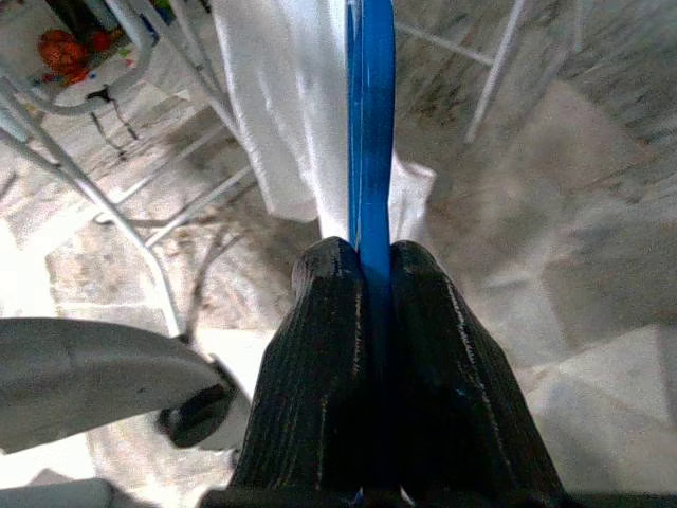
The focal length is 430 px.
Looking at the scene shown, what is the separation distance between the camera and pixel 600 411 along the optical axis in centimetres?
62.9

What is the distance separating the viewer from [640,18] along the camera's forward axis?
1.013m

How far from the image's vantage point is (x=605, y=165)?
84.9cm

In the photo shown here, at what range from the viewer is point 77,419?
32.3cm

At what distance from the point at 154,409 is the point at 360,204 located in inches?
15.17

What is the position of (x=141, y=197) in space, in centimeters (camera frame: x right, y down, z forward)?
(-54.2, -14.5, 117.1)

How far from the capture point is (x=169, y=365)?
15.24 inches

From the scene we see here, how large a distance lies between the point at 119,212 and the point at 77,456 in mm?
489

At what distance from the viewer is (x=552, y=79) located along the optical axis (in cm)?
98.5

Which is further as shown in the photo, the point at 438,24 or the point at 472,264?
the point at 438,24

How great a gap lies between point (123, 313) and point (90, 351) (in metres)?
0.731

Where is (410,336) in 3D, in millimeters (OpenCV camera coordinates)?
(11, 13, 66)

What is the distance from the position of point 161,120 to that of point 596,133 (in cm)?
119.6

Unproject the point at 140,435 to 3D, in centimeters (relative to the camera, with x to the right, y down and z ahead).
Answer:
(-38.0, 35.5, 81.7)

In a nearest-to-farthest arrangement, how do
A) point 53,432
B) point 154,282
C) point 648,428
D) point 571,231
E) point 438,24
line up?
1. point 53,432
2. point 648,428
3. point 571,231
4. point 154,282
5. point 438,24

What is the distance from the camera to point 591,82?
37.45 inches

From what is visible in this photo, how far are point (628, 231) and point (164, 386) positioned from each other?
0.812 m

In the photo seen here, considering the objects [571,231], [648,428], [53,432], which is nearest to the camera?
[53,432]

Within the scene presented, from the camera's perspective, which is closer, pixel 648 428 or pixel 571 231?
pixel 648 428

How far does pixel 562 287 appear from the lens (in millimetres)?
752

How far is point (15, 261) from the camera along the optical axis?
119.7 cm

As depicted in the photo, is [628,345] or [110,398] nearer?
[110,398]

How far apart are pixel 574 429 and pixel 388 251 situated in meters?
0.696
